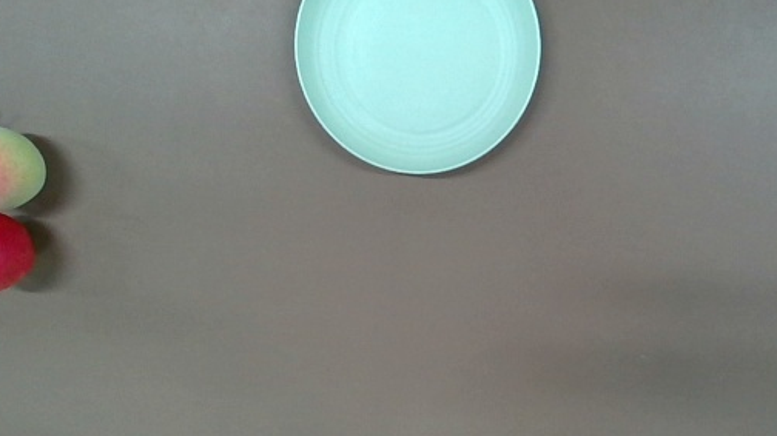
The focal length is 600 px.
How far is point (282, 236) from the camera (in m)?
0.613
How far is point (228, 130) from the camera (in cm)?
59.1
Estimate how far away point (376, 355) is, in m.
0.637
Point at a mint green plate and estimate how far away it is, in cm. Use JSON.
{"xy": [420, 36], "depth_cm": 56.1}
